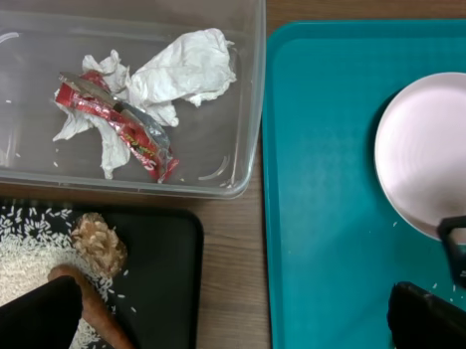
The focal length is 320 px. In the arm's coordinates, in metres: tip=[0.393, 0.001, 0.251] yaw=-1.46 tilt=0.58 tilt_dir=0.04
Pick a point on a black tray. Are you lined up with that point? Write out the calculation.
Black tray: pixel (160, 234)
Where the gripper would land: (223, 241)
Offset right in the image ≈ -0.067 m
Offset up in the image ≈ 0.006 m
Image right, in the arm's axes = (cos(yaw), sin(yaw)) = (cos(-1.46), sin(-1.46)) = (0.111, -0.994)
Image up, in the arm's axes = (-sin(yaw), cos(yaw)) = (0.994, 0.111)
Move = offset right × image right + offset up × image up = -0.067 × (0.111, -0.994) + 0.006 × (0.994, 0.111) = (-0.001, 0.067) m
Goal = tip + move = (0.393, 0.001) + (-0.001, 0.067) = (0.392, 0.068) m
Distance to move = √((-0.001)² + 0.067²) = 0.067 m
Lined up (within 0.02 m)? 0.067 ≥ 0.02, so no
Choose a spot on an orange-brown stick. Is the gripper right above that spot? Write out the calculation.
Orange-brown stick: pixel (97, 314)
Where the gripper would land: (223, 241)
Offset right in the image ≈ -0.122 m
Offset up in the image ≈ -0.071 m
Image right, in the arm's axes = (cos(yaw), sin(yaw)) = (cos(-1.46), sin(-1.46)) = (0.111, -0.994)
Image up, in the arm's axes = (-sin(yaw), cos(yaw)) = (0.994, 0.111)
Move = offset right × image right + offset up × image up = -0.122 × (0.111, -0.994) + (-0.071) × (0.994, 0.111) = (-0.084, 0.113) m
Goal = tip + move = (0.393, 0.001) + (-0.084, 0.113) = (0.309, 0.114) m
Distance to move = √((-0.084)² + 0.113²) = 0.141 m
Lined up (within 0.02 m)? 0.141 ≥ 0.02, so no
